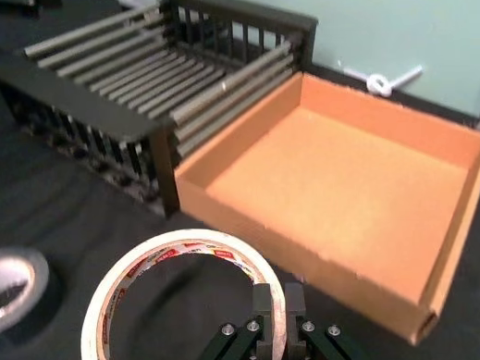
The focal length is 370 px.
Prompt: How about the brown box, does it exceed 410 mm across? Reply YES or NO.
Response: NO.

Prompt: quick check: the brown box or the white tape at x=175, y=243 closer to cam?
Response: The white tape.

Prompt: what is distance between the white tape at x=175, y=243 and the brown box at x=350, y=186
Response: 184 mm.

